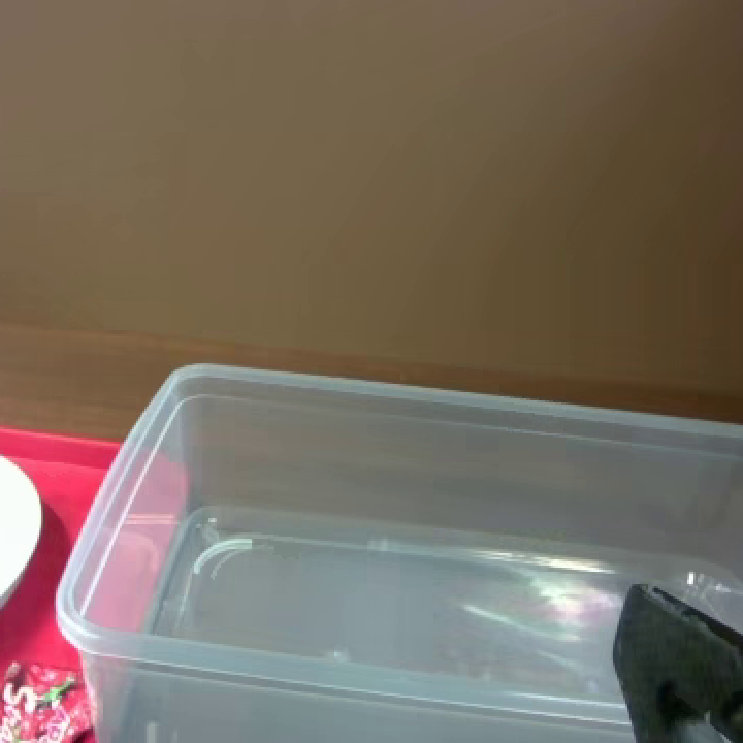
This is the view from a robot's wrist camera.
If we only count the gripper's forward direction, how far is the small red printed snack wrapper @ column 38, row 713 from the fingertips? Roughly is fine. roughly 109mm
From the wrist camera view, is the small red printed snack wrapper @ column 38, row 713 on the gripper's left side? yes
by how far is the small red printed snack wrapper @ column 38, row 713 above or below the gripper axis in the wrist cam image
Roughly is fine. 160mm down
